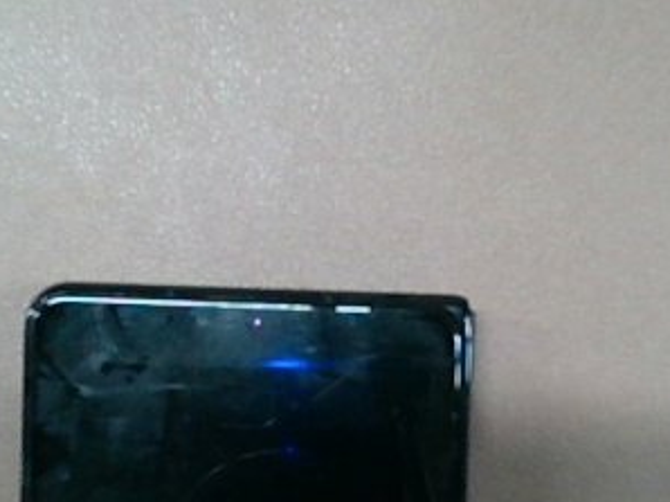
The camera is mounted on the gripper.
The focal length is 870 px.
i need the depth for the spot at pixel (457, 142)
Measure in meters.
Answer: 0.150 m
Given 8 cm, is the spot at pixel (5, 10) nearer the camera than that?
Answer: No
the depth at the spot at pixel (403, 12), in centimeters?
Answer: 15.1 cm
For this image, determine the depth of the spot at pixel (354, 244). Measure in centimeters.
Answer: 14.9 cm
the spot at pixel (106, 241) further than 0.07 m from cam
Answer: Yes
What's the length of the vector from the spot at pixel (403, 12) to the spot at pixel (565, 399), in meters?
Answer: 0.071 m
